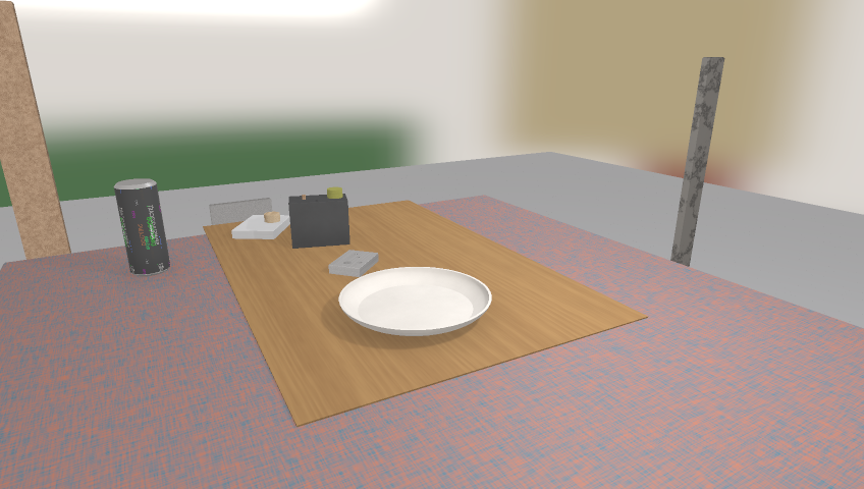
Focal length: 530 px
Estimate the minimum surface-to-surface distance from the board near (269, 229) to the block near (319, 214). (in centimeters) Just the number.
3.2
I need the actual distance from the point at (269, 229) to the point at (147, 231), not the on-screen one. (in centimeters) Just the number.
21.4
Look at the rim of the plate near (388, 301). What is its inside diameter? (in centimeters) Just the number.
17.9
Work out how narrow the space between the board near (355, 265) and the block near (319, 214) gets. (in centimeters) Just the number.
6.5
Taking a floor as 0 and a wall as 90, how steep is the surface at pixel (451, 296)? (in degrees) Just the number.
0
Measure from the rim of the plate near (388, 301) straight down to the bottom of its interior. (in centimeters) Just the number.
1.7
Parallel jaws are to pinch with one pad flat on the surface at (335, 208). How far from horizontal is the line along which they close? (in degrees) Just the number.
0
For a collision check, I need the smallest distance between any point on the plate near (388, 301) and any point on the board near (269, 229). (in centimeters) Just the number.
28.7
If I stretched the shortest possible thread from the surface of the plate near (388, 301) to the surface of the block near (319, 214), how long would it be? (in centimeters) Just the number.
18.9
